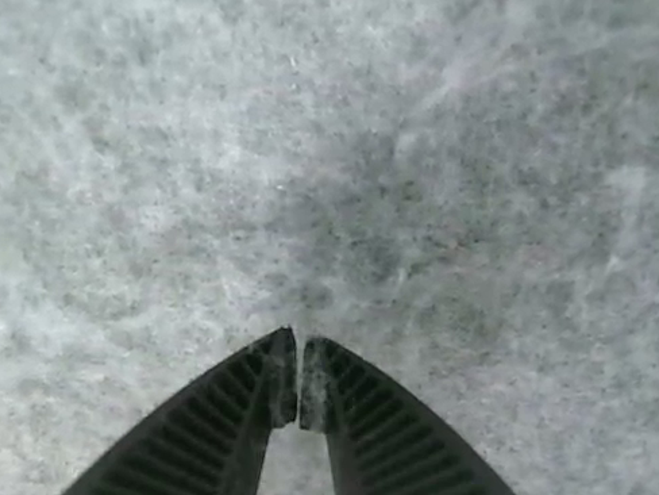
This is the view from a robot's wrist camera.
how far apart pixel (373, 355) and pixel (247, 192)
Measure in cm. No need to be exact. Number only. 4
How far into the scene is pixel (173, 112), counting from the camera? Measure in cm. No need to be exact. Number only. 12
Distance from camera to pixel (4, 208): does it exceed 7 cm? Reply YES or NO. YES
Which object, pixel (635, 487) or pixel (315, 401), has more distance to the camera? pixel (635, 487)
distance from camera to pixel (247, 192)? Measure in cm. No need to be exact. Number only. 12
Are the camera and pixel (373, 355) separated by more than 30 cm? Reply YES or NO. NO
